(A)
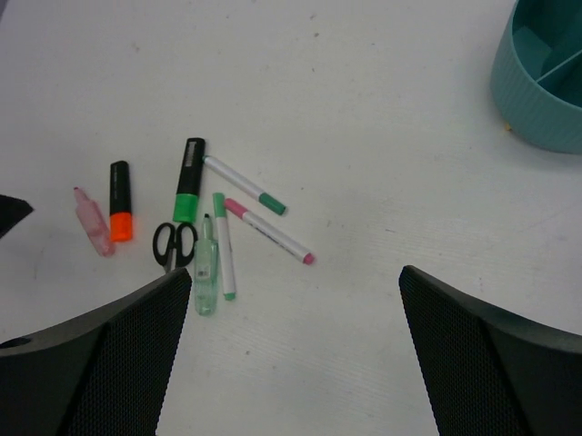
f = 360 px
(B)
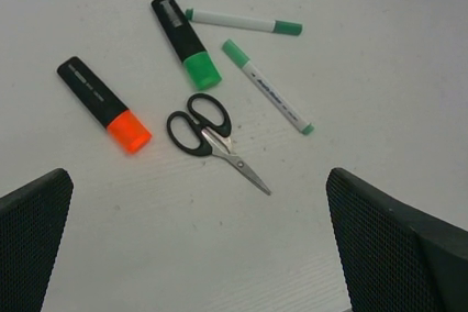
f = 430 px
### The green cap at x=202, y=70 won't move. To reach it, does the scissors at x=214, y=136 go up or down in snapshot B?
up

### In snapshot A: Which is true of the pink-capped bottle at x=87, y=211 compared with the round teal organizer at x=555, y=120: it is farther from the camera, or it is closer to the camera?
farther

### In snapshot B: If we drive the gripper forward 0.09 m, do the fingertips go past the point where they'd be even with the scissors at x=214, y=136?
no

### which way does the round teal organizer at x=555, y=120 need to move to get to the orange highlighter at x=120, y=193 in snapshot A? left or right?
left

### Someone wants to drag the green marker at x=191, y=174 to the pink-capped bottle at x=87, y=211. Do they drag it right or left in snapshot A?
left

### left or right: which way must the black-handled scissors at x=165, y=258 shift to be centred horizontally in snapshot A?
right

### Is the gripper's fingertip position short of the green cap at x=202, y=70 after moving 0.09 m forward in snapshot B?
yes

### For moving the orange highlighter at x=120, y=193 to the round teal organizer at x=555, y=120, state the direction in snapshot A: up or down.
up

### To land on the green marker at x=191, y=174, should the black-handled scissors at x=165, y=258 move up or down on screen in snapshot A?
up

